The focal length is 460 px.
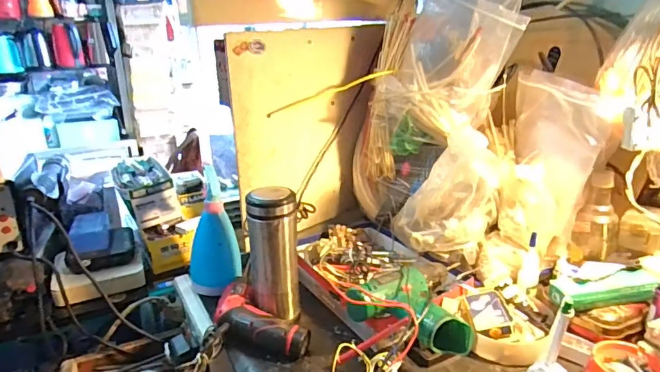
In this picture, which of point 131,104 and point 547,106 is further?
point 131,104

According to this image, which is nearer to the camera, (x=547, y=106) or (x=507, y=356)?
(x=507, y=356)

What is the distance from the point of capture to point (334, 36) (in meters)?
0.859

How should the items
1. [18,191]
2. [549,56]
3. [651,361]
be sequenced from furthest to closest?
1. [549,56]
2. [18,191]
3. [651,361]

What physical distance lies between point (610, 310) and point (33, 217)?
872mm

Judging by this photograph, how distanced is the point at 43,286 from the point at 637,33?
98.6cm

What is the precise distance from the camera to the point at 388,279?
631 millimetres

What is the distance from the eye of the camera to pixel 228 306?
654 mm

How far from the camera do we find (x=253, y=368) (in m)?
0.607

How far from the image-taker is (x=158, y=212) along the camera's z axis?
0.824 m

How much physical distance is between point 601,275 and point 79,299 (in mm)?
780

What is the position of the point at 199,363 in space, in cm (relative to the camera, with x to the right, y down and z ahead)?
(-16.7, 22.7, 59.1)

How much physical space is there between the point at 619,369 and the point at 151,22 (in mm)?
2766

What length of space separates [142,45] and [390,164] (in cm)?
228.5

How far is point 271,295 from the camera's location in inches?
26.42

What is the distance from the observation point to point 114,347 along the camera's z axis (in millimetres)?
725

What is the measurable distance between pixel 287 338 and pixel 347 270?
182mm

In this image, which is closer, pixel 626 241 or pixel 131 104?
pixel 626 241

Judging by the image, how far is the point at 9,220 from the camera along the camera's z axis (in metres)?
0.734

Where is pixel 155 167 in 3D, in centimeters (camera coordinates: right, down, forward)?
(-34.8, -3.7, 90.3)

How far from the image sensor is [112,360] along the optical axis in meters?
0.724

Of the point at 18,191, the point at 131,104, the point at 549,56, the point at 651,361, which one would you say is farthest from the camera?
the point at 131,104

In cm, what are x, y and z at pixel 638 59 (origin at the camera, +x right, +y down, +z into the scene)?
(43.3, -17.8, 64.0)
